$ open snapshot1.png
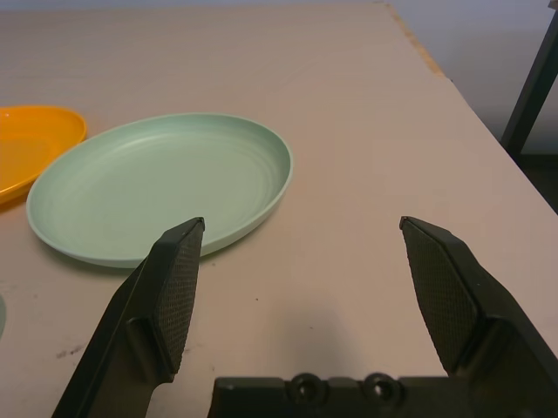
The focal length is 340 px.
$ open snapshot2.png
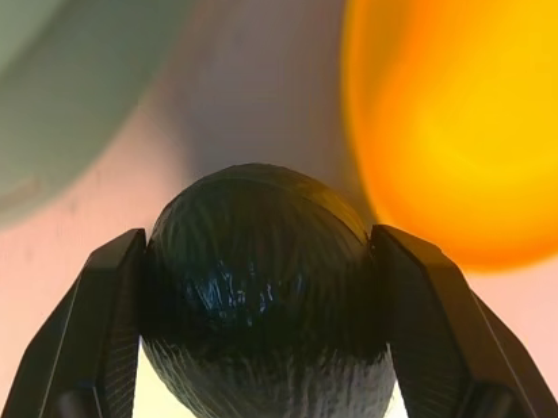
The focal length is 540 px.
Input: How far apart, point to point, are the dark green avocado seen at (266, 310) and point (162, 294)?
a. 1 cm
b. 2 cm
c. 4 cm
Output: b
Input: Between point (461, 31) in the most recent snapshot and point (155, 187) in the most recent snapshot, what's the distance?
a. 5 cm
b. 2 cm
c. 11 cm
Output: c
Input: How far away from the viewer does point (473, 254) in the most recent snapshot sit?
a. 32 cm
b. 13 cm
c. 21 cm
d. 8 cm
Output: c
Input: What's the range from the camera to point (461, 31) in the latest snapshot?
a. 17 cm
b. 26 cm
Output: a
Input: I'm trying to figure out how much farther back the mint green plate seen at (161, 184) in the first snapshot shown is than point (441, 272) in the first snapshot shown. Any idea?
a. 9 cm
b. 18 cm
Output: b
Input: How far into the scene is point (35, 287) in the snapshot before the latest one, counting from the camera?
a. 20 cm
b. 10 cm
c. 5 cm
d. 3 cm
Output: a
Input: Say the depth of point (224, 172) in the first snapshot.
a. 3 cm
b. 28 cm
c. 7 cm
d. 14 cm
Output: b
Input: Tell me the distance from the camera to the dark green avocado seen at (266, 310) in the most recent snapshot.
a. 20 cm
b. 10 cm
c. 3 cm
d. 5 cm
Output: b
